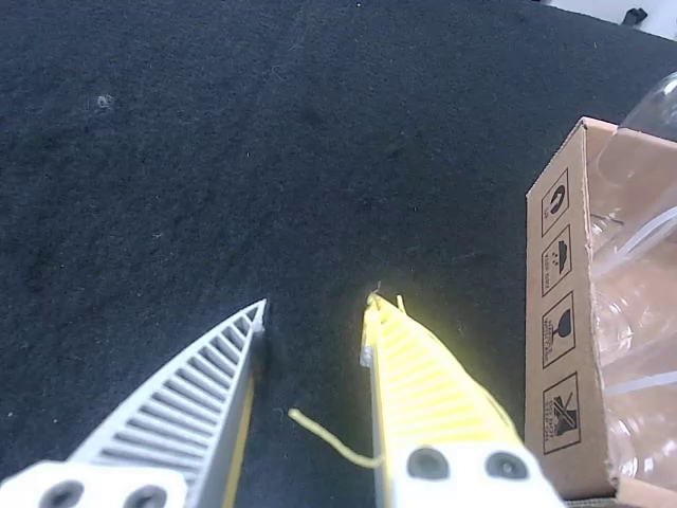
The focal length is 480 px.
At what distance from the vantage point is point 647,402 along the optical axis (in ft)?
0.564

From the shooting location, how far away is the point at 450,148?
0.778 ft

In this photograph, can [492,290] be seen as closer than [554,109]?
Yes

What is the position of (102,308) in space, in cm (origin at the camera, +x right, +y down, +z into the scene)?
(-8.5, 1.9, 17.4)

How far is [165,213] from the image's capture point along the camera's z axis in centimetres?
20.1

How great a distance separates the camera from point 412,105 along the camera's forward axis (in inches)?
10.08

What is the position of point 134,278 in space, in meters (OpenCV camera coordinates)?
(-0.077, 0.009, 0.182)

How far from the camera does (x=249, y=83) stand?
0.258 metres

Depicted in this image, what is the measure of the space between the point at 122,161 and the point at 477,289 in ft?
0.543

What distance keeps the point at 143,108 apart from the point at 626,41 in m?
0.302

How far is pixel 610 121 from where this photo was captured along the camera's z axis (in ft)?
0.849

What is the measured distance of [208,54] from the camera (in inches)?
10.67

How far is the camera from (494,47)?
0.971 ft

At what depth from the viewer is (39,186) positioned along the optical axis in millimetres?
205

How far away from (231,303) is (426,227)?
0.089m

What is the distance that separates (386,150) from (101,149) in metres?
0.133

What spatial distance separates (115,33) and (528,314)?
26.8 centimetres

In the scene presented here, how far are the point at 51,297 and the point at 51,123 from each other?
10.1cm

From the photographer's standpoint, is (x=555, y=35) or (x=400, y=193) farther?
(x=555, y=35)

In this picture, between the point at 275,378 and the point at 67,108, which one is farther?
the point at 67,108

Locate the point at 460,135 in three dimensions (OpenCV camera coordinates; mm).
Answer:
(63, -61, 243)
